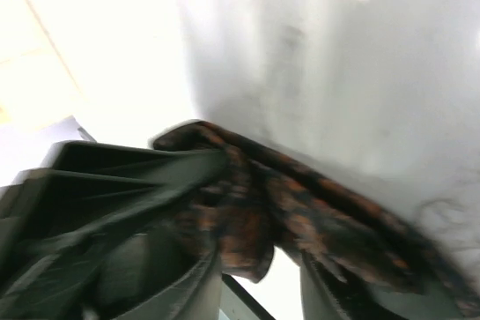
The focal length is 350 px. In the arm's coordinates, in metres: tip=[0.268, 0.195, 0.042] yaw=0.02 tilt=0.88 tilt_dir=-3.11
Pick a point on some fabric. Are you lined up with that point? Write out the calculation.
Fabric: at (270, 201)
Going straight down, the gripper lands at: (294, 235)
Gap right in the image ≈ -0.017 m
Gap up in the image ≈ 0.009 m
Image right, in the arm's axes = (cos(yaw), sin(yaw)) = (cos(0.02), sin(0.02)) = (1.000, 0.020)
Image up, in the arm's axes = (-sin(yaw), cos(yaw)) = (-0.020, 1.000)
Move = gap right · image right + gap up · image up = -0.017 · (1.000, 0.020) + 0.009 · (-0.020, 1.000) = (-0.017, 0.009) m
Target = tip + move = (0.268, 0.195) + (-0.017, 0.009) = (0.251, 0.204) m
Length of the move = √((-0.017)² + 0.009²) = 0.019 m
Lined up (within 0.02 m)? 0.019 < 0.02, so yes
